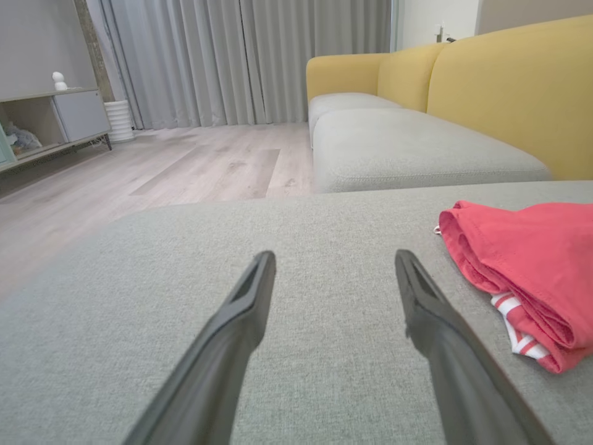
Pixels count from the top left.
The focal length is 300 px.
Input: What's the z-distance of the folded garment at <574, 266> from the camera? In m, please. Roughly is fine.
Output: 0.2
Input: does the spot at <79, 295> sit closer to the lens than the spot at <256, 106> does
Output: Yes.
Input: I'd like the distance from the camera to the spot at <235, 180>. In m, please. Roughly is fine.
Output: 1.8
